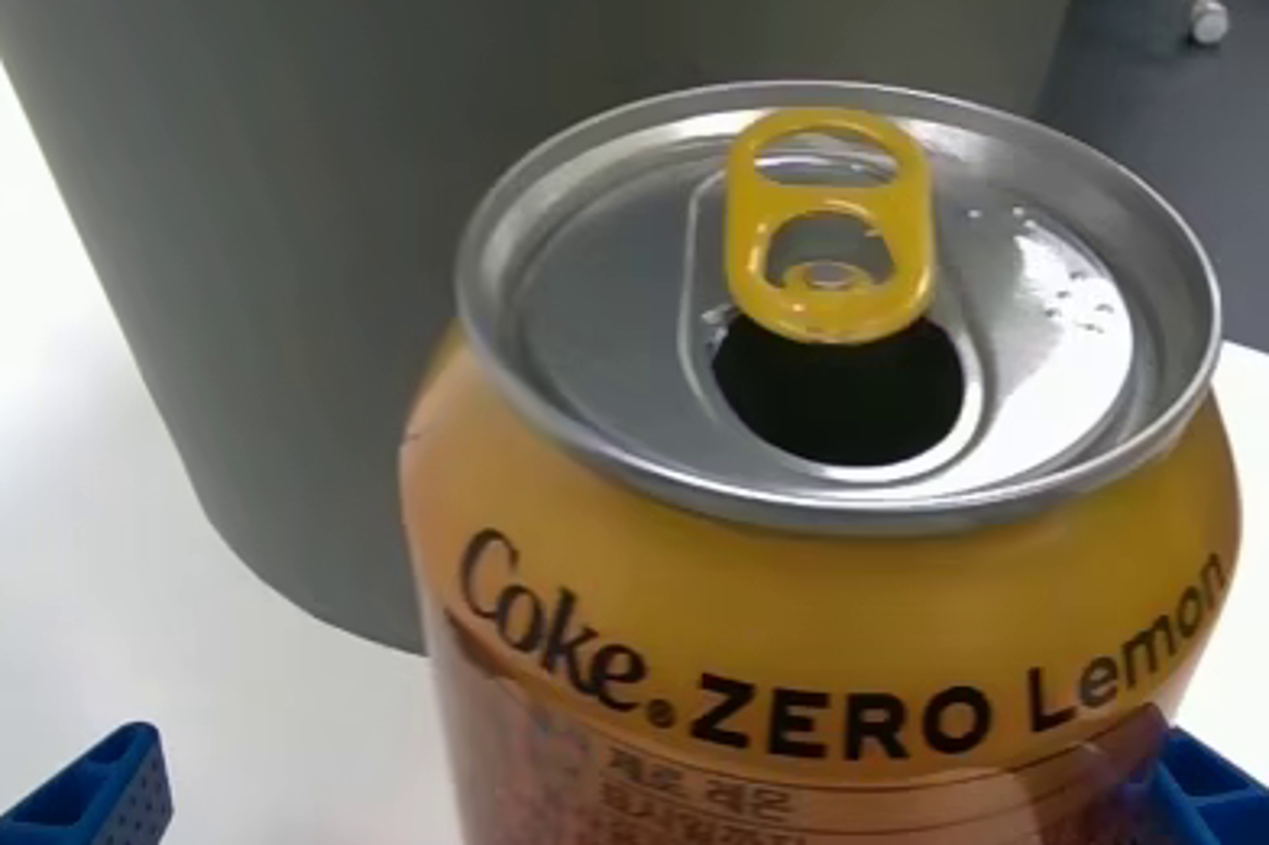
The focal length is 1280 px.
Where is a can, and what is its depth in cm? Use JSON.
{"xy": [804, 597], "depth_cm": 8.0}
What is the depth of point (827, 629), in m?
0.08
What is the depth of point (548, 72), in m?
0.15
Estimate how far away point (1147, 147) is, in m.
1.70
